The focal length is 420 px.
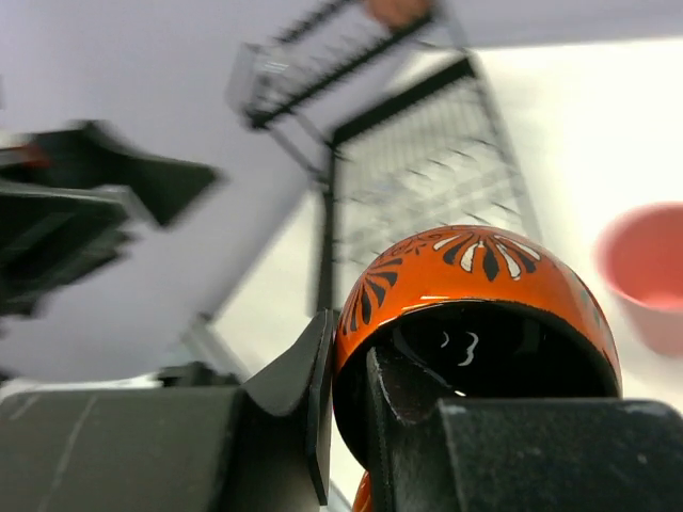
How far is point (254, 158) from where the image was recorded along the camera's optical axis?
0.792m

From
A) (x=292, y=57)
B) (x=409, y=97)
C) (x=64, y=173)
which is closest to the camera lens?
(x=64, y=173)

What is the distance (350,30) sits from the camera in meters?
0.819

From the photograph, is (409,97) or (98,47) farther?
(409,97)

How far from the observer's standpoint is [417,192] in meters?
0.599

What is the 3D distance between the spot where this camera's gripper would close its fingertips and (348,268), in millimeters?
451

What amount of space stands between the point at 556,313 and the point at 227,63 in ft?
2.432

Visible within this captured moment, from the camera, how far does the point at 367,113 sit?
2.398 ft

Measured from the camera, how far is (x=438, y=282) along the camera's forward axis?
102 millimetres

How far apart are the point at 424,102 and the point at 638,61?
29.8 cm

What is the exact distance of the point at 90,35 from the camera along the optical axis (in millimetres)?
576

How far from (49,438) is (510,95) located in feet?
2.224

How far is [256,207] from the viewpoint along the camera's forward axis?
83.1 centimetres

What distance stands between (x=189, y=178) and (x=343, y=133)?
505 mm

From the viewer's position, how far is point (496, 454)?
3.1 centimetres

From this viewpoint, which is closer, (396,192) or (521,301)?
(521,301)

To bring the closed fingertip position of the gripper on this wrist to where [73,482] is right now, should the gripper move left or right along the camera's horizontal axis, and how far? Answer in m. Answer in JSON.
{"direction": "left", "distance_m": 0.019}

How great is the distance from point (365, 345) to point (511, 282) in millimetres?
39

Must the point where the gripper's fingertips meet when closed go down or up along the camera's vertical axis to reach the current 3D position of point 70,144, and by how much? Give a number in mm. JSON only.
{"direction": "up", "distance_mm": 104}

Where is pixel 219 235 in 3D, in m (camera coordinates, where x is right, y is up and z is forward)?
(-0.250, 0.052, 0.803)

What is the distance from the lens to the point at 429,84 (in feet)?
2.247

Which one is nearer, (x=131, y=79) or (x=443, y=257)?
(x=443, y=257)

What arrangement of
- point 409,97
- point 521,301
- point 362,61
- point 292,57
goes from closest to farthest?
point 521,301 → point 362,61 → point 409,97 → point 292,57

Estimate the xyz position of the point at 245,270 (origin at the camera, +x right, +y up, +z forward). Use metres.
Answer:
(-0.193, -0.015, 0.780)

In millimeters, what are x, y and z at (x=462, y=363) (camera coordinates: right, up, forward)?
(37, -33, 139)

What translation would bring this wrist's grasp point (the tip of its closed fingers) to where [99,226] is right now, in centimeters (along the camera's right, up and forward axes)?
(-12.7, 3.6, 6.4)

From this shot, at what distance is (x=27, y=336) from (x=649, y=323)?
82.5 cm
